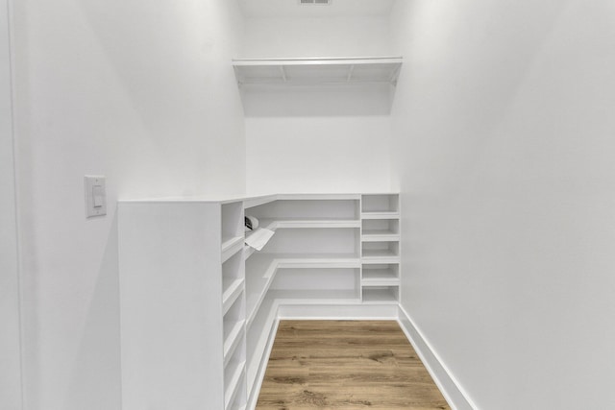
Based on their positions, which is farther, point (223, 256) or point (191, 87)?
point (191, 87)

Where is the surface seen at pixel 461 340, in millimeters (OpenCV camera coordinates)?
(731, 642, 1533)

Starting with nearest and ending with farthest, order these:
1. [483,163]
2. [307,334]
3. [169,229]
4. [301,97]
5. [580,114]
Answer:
[580,114] < [169,229] < [483,163] < [307,334] < [301,97]

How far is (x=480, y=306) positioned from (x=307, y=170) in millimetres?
2044

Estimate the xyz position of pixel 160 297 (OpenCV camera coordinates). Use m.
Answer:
(-0.47, 0.30, 1.05)

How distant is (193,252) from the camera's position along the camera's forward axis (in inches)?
41.1

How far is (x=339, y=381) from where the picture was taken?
185 cm

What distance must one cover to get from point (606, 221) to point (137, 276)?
1313mm

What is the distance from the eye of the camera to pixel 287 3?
2824 millimetres

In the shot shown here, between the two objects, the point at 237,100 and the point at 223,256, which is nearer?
the point at 223,256

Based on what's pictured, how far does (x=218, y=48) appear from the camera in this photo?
2246mm

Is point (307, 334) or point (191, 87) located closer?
point (191, 87)

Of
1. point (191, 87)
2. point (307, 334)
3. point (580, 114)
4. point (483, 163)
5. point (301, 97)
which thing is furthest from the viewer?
point (301, 97)

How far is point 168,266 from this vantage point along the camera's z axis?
1047mm

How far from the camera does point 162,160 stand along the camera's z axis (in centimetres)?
141

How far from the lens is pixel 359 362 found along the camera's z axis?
2051 millimetres

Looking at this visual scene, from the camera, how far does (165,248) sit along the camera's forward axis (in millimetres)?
1045

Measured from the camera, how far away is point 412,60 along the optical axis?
2.29 m

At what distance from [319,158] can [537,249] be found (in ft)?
7.39

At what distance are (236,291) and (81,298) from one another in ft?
1.68

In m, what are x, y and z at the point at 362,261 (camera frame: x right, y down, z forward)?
(0.46, 0.48, 2.71)

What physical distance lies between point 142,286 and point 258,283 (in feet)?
3.77

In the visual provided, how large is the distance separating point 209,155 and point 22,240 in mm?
1348
